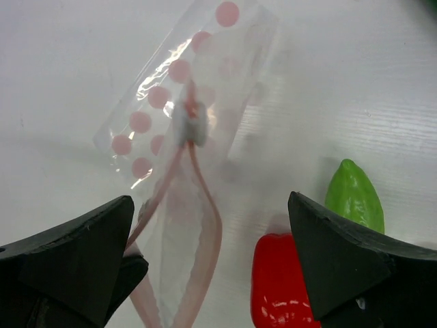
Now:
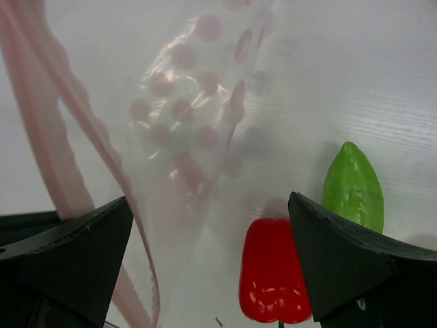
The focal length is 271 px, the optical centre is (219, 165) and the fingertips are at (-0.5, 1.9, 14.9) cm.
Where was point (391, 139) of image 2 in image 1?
[386, 153]
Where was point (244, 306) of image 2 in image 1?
[256, 321]
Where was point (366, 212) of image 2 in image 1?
[367, 225]
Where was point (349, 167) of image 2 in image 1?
[349, 183]
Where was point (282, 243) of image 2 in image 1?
[289, 258]
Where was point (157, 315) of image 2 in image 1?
out of view
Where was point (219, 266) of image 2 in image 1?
[229, 282]
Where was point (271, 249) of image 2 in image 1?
[279, 265]
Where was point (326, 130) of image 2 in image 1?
[324, 146]
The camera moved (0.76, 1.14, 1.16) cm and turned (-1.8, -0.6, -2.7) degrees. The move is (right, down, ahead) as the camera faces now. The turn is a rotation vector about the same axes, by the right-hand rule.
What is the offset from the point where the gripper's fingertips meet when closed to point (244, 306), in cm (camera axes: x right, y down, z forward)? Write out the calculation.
Same point in image 1: (256, 321)
Lens distortion: small
With the camera's turn undone = (256, 321) rotated by (1.8, 0.6, 2.7) degrees = (251, 312)
Parallax in x = 251 - 244 = 7 px, too small to triangulate
Estimated depth ≈ 22.9 cm
Right of the camera = (x - centre x) × depth / focal length = (244 - 219) × 22.9 / 271 = 2.1 cm
Down from the camera = (y - centre y) × depth / focal length = (306 - 165) × 22.9 / 271 = 11.9 cm
Offset = (right, down, depth) - fingertips = (2.1, 11.9, 22.9) - (-0.5, 1.9, 14.9) = (2.6, 10.0, 8.0) cm
Between the fingers? no
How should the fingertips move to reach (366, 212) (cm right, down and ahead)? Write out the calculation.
Same point in image 1: (367, 225)
Lens distortion: small
With the camera's turn undone = (367, 225) rotated by (1.8, 0.6, 2.7) degrees = (367, 223)
Parallax in y = 223 - 212 = 11 px
Pixels from centre = 223 - 165 = 58 px
Depth = (focal length × move down - pixels from centre × move ahead) / parallax = (271 × 1.14 - 58 × 1.16) / 11 = (308.94 - 67.28) / 11 = 241.66 / 11 = 22.0 cm
Right of the camera ≈ 12.1 cm
Down from the camera ≈ 3.8 cm
Offset = (right, down, depth) - fingertips = (12.1, 3.8, 22.0) - (-0.5, 1.9, 14.9) = (12.6, 1.9, 7.1) cm
Between the fingers? no
